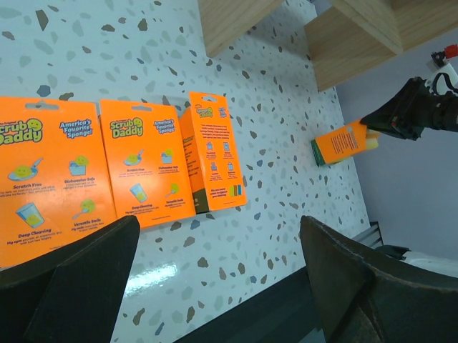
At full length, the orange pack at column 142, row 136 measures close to 14.9 centimeters.
